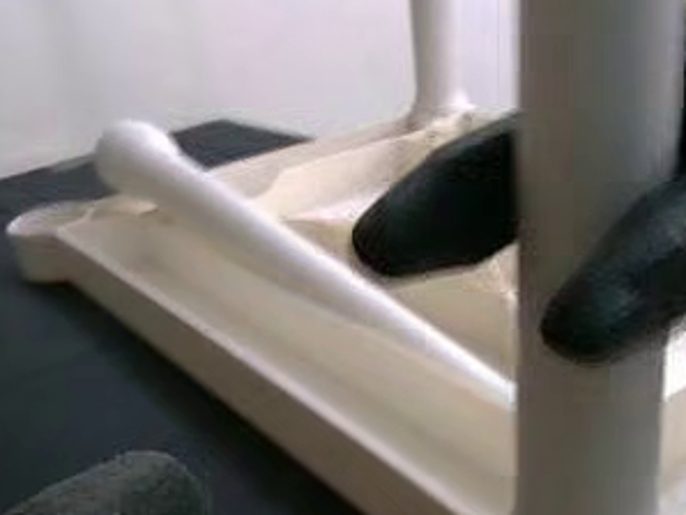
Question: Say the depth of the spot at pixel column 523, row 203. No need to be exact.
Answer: 8in.

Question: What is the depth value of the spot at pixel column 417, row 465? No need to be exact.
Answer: 13in.

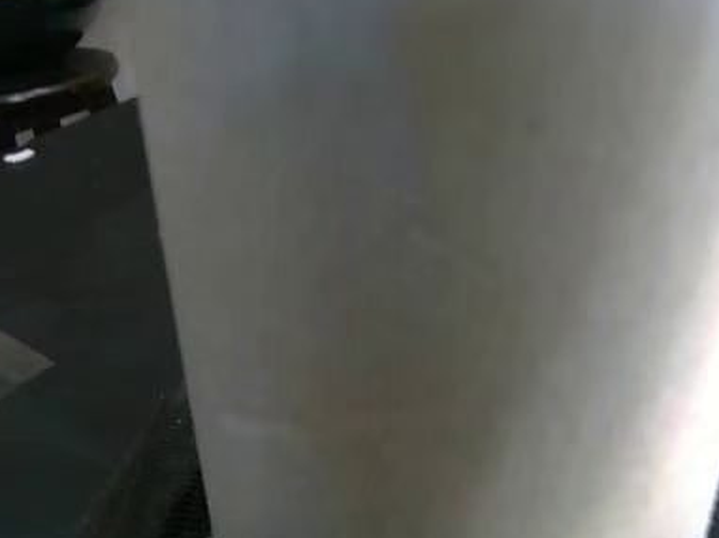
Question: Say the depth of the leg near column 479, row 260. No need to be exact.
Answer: 2in.

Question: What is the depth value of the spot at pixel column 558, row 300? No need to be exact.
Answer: 2in.

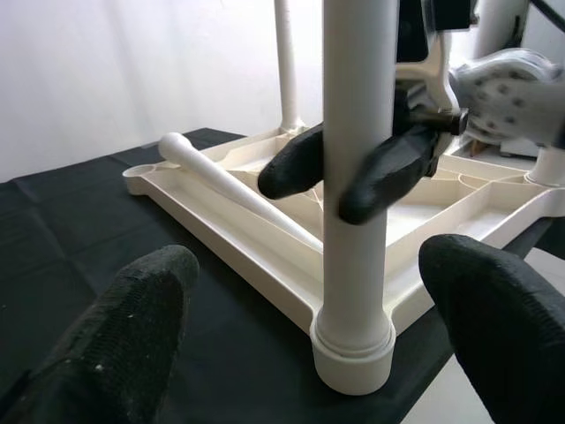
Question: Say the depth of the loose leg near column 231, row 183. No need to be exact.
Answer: 17in.

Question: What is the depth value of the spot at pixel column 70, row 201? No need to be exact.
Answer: 21in.

